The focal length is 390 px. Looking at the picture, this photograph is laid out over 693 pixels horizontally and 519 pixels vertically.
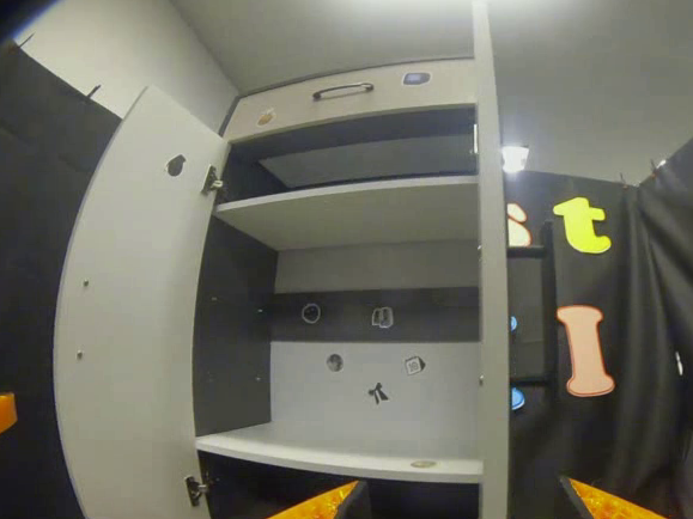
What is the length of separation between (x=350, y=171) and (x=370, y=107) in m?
0.239

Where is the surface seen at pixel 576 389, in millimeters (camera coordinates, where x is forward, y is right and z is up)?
(865, 631, -403)

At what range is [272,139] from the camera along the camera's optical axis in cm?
73.9

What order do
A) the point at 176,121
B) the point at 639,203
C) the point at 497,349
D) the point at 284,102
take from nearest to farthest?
the point at 497,349 < the point at 176,121 < the point at 284,102 < the point at 639,203

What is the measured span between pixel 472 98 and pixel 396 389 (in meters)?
0.641

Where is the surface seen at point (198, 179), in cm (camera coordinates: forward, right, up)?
(66.5, -28.2, 17.3)

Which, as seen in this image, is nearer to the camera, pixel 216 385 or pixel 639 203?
pixel 216 385

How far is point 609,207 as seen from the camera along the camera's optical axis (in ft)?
3.537

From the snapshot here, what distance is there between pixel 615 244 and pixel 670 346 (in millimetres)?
424

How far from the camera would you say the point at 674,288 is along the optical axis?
779 millimetres

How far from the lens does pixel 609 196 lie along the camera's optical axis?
1093 mm

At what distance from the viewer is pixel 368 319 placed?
80.8 centimetres

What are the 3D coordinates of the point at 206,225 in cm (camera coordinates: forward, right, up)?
(68.8, -26.6, 8.0)

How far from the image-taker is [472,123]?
0.629m

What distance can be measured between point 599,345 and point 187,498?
110.7cm

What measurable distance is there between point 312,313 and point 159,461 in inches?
19.57

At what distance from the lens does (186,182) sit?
63.4 centimetres

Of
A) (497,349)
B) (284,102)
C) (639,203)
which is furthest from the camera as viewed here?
(639,203)

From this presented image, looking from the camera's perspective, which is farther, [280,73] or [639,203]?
[639,203]

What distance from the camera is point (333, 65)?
0.721 metres

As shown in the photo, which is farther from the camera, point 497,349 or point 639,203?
point 639,203

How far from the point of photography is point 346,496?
12.2cm

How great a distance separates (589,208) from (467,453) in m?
1.050
